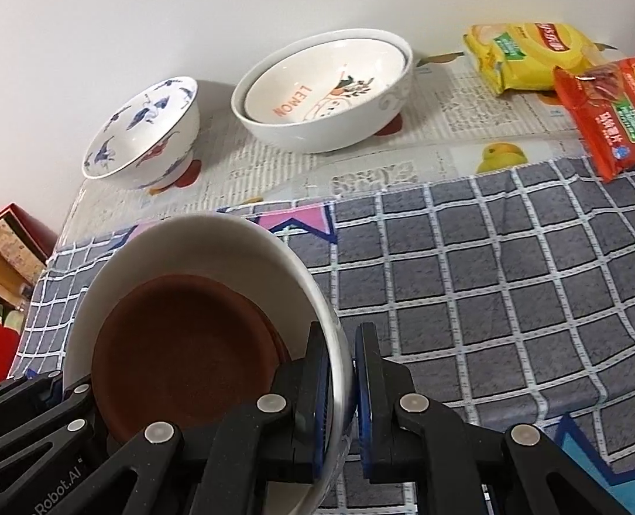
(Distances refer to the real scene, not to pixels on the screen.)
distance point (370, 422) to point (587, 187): 11.4 in
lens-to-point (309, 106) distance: 15.7 in
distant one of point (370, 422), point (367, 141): Point (367, 141)
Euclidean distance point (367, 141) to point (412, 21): 7.8 in
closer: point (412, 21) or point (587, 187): Point (587, 187)
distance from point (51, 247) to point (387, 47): 33.5 in
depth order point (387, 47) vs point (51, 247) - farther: Point (51, 247)
